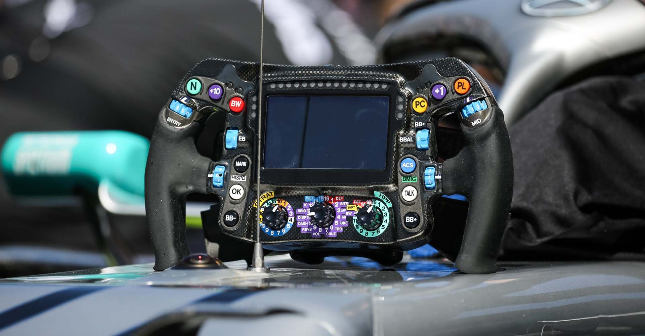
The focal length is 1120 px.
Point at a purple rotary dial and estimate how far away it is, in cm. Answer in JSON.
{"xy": [318, 229], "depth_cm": 87.1}
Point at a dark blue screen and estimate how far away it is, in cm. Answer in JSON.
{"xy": [326, 131], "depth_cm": 87.9}
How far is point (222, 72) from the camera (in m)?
0.912
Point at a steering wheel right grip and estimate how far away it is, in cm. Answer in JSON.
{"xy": [482, 191], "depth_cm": 83.4}
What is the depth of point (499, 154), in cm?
83.6
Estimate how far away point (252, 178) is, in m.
0.892
